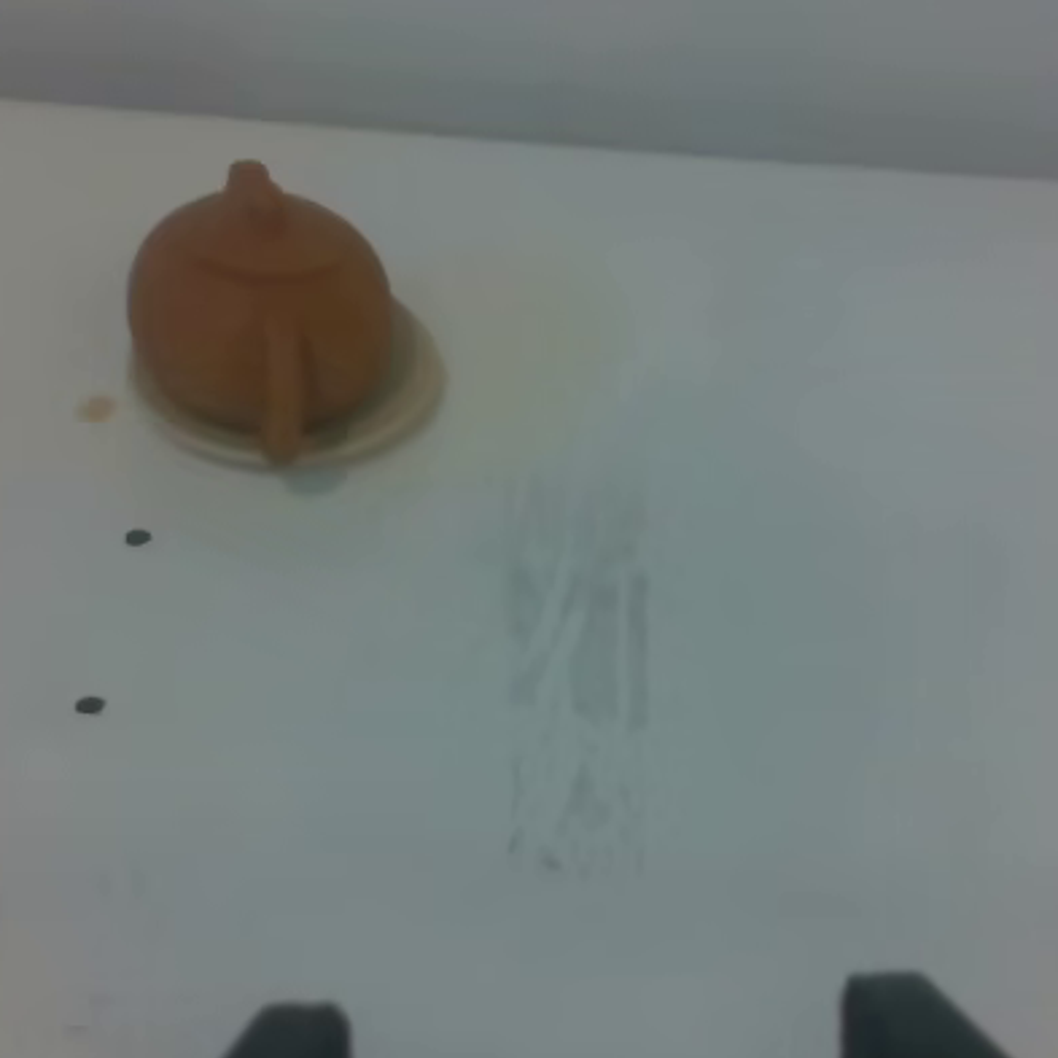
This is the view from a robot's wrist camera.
What gripper opening do I need for the brown teapot? Use inches.

3.6 inches

